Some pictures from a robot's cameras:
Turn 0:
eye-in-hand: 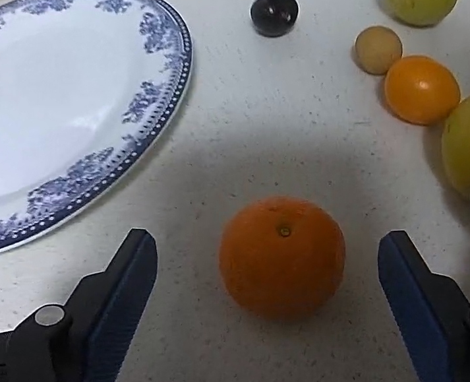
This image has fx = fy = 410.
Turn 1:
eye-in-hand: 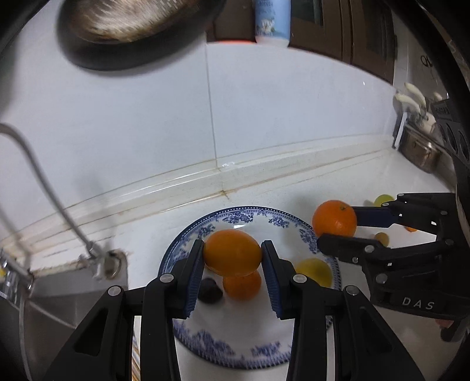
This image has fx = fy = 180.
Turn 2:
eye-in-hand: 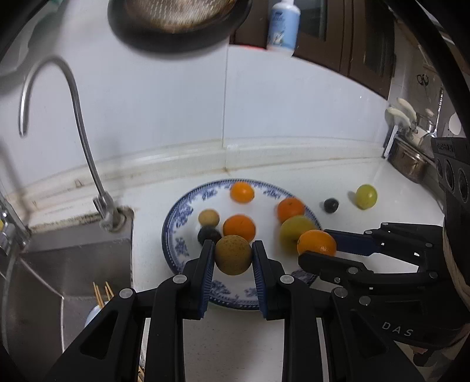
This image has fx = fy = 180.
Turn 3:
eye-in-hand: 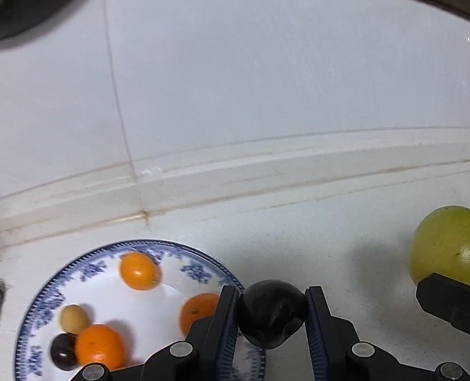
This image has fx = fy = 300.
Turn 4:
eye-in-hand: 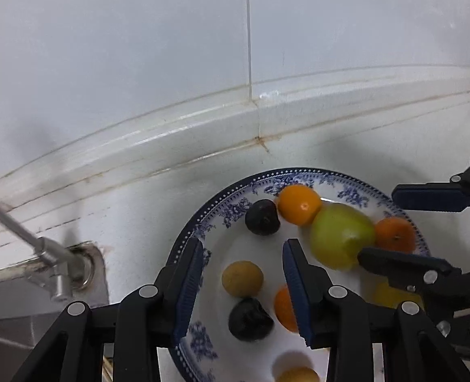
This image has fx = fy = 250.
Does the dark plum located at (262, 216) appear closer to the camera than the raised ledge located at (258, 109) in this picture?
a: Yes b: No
a
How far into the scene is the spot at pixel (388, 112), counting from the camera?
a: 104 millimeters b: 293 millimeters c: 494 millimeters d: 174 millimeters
b
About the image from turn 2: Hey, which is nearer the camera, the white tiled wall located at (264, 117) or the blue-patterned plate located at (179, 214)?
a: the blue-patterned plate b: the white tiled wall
a
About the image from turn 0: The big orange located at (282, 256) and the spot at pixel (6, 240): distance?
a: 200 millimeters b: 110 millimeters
b
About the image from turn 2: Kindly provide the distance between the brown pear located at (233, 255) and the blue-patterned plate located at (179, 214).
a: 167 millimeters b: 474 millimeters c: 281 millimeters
a
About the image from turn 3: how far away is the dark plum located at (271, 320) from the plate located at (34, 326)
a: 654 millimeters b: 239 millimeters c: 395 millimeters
b
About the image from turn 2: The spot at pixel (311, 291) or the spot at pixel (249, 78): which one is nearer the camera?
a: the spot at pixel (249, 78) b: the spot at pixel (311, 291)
b
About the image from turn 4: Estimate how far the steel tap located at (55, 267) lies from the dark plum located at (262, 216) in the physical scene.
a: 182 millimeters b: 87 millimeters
a
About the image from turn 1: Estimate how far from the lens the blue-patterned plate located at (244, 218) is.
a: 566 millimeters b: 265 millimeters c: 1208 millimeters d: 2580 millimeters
b
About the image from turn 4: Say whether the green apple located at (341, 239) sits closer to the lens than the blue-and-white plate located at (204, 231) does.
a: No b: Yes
b
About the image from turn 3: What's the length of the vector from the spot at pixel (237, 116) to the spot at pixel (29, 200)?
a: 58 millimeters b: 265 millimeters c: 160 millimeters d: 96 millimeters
b
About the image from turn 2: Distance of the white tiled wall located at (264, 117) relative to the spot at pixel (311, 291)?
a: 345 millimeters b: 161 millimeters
a
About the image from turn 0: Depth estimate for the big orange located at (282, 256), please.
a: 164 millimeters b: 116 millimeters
b
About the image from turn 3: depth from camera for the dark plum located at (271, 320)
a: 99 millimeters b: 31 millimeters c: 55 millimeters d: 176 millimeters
a
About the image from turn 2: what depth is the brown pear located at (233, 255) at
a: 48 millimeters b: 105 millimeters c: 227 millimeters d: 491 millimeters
b
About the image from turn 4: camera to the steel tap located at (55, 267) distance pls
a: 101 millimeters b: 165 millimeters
b
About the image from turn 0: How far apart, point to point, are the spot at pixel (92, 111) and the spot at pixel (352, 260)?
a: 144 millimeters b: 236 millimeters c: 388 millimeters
a
